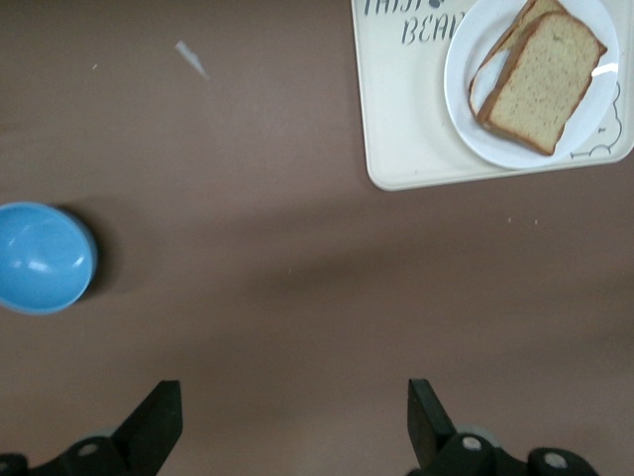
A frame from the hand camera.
**Question:** Camera distance of the blue bowl at (41, 256)?
**Answer:** 49.1 cm.

**Question:** The white plate at (583, 121) is less than 29 cm from camera, true? Return a boolean.
**Answer:** False

**Question:** Under 88 cm from the camera, the cream bear-printed tray at (405, 109)? Return a boolean.
**Answer:** True

**Question:** how far away is point (86, 153) from the cream bear-printed tray at (405, 109)
**Answer:** Close to 41.0 cm.

**Question:** Tell me how far into the scene point (189, 83) sits, measured from the camera.
**Answer:** Point (189, 83) sits about 47.1 cm away.

**Question:** Estimate depth: point (234, 75).
**Answer:** Looks like 47.3 cm.

**Question:** What's the z-distance of point (566, 118) from the camera?
**Answer:** It's roughly 46.2 cm from the lens.

